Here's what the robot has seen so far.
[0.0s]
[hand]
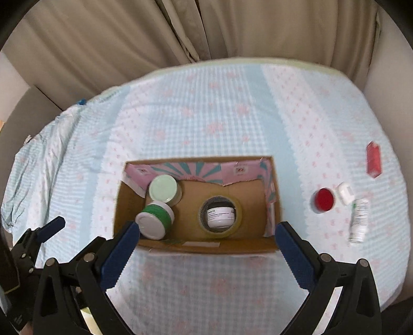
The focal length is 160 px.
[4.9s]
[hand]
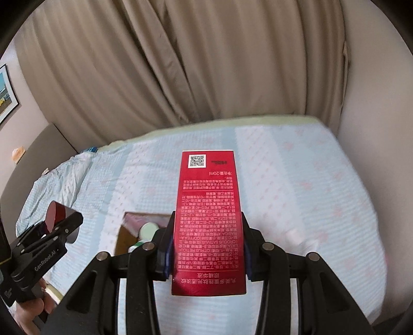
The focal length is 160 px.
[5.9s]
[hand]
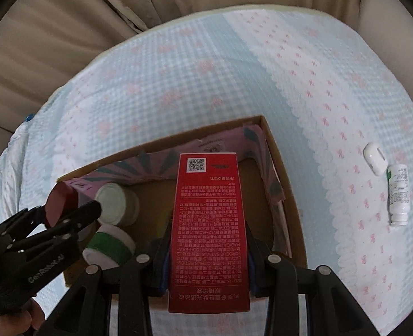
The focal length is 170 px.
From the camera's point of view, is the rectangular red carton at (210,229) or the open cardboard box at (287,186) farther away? Of the open cardboard box at (287,186) and the rectangular red carton at (210,229), the camera is farther from the open cardboard box.
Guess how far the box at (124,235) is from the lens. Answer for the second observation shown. In camera coordinates, the box at (124,235) has a depth of 0.439 m.
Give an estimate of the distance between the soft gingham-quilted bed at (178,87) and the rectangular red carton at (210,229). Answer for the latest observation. The distance separating the soft gingham-quilted bed at (178,87) and the rectangular red carton at (210,229) is roughly 0.294 m.
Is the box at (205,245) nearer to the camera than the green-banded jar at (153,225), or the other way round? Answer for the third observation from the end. Looking at the green-banded jar at (153,225) and the box at (205,245), what sits nearer the lens is the box.
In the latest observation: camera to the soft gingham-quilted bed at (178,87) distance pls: Seen from the camera, the soft gingham-quilted bed at (178,87) lies at a depth of 0.308 m.
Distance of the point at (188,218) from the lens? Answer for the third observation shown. From where the picture was taken, the point at (188,218) is about 0.092 m away.
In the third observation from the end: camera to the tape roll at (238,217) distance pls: Along the camera's viewing axis, the tape roll at (238,217) is 0.297 m out.
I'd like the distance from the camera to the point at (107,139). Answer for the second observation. The point at (107,139) lies at roughly 1.010 m from the camera.
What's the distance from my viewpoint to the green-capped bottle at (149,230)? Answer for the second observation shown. The camera is separated from the green-capped bottle at (149,230) by 0.465 m.
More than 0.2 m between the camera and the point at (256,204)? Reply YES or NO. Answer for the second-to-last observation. YES.
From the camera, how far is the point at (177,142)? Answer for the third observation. Measured from the camera, the point at (177,142) is 0.176 m away.
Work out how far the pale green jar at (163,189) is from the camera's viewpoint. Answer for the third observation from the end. The picture puts the pale green jar at (163,189) at a depth of 0.339 m.
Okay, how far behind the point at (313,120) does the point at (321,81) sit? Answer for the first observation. The additional distance from the camera to the point at (321,81), beyond the point at (313,120), is 0.062 m.
